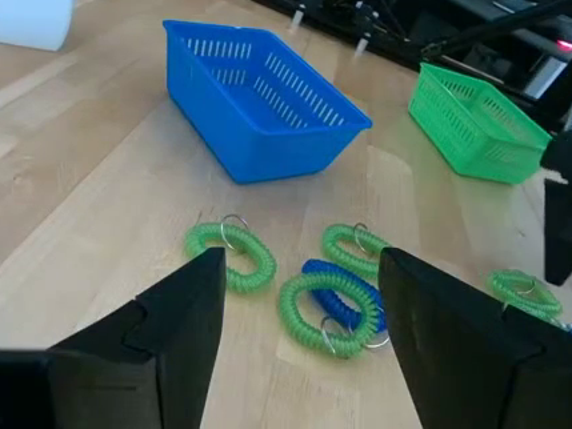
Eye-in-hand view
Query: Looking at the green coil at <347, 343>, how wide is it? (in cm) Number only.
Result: 5.9
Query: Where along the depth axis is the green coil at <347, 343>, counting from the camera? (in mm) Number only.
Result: 242
